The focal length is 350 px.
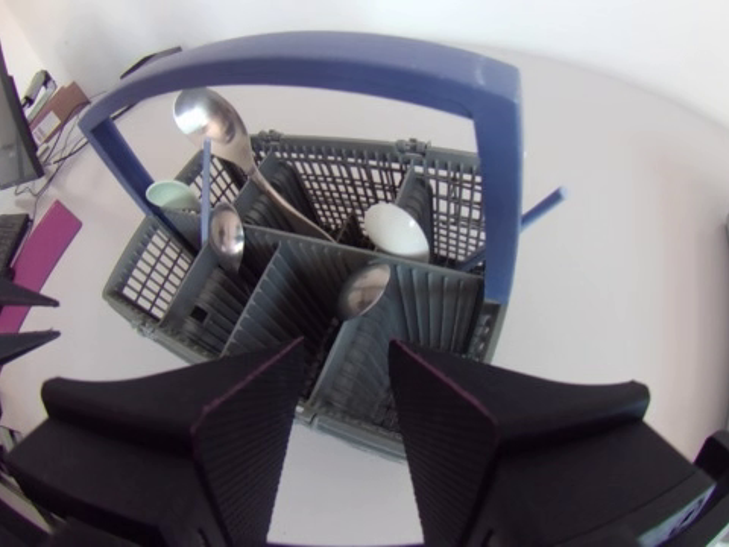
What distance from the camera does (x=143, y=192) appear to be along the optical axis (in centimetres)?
17.8

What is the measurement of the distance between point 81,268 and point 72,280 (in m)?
0.025

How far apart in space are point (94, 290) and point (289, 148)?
35.0cm

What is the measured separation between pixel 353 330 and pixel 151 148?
0.572m

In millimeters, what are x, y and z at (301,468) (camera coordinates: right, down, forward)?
(-43, 140, 215)

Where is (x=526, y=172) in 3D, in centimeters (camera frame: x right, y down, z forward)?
(16.2, -9.8, 30.7)

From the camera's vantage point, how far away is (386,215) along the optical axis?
0.141m

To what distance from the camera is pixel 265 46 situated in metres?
0.076

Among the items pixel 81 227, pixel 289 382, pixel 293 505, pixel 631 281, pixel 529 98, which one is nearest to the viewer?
pixel 289 382

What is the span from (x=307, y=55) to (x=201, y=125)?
0.154 meters

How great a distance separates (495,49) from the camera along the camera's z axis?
17.72 inches

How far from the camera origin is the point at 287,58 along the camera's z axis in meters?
0.073

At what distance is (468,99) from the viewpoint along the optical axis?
0.066 meters

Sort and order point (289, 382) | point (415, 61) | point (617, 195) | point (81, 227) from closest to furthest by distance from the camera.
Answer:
point (415, 61), point (289, 382), point (617, 195), point (81, 227)

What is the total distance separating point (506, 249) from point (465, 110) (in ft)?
0.170

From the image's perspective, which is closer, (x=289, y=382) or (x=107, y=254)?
(x=289, y=382)

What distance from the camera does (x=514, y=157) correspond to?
0.244 feet

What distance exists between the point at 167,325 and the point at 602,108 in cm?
51.9

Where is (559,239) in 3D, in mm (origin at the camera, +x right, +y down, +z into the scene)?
(169, -28, 265)

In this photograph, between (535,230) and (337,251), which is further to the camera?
(535,230)

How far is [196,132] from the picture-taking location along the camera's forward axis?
7.49 inches

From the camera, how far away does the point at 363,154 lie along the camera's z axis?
7.51 inches

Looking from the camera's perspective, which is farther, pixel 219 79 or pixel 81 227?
pixel 81 227
